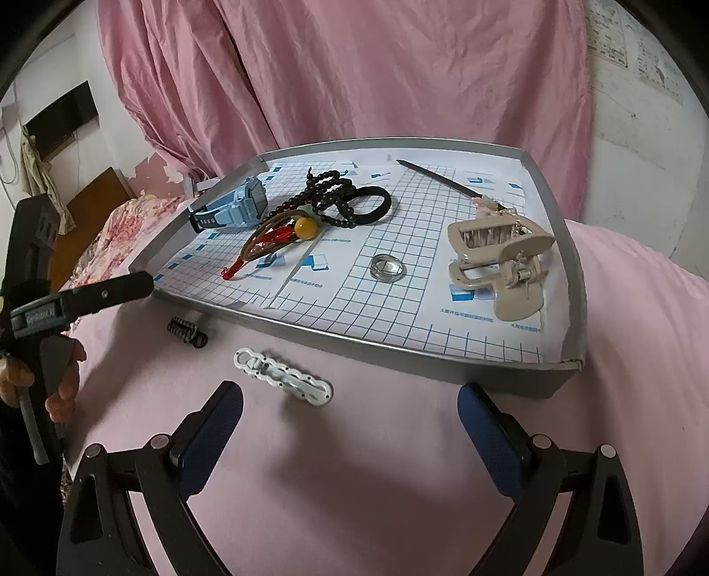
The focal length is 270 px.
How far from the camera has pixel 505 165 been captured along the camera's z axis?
215mm

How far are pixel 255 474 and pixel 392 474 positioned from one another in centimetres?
6.5

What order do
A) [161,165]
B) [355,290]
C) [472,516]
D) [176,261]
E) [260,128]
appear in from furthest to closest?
1. [161,165]
2. [260,128]
3. [176,261]
4. [355,290]
5. [472,516]

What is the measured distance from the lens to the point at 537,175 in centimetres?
17.5

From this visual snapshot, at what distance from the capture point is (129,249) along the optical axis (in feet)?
3.41

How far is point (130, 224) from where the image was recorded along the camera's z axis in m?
1.28

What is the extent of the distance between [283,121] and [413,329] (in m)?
0.78

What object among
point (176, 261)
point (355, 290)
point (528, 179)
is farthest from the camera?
point (176, 261)

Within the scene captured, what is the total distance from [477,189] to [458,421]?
20.0 cm

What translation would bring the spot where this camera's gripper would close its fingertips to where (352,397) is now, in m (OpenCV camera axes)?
(0.000, 0.006, -0.004)

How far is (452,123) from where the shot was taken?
1.744 ft

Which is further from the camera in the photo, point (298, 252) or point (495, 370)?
point (298, 252)

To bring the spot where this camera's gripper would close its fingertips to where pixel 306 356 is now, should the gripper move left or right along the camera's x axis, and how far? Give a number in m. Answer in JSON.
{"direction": "left", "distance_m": 0.025}

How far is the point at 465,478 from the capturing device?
9.0 cm

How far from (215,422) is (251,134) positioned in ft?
2.74

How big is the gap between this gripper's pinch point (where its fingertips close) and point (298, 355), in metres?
0.04

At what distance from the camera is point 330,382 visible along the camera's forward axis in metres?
0.13

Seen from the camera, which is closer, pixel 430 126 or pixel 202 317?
pixel 202 317

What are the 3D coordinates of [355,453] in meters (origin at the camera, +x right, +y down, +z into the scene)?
(0.002, 0.063, 0.108)

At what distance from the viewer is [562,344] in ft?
0.31

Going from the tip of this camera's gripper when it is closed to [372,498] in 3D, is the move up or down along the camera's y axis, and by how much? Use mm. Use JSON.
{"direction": "down", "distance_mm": 42}

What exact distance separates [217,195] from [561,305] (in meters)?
0.36

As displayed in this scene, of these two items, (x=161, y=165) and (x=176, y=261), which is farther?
(x=161, y=165)

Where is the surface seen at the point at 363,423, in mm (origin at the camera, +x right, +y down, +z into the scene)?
(6, 52, 116)

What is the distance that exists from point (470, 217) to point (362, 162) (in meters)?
0.16

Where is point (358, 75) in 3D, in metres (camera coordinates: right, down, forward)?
(0.023, -0.626, 0.537)

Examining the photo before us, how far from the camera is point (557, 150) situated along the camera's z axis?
1.434ft
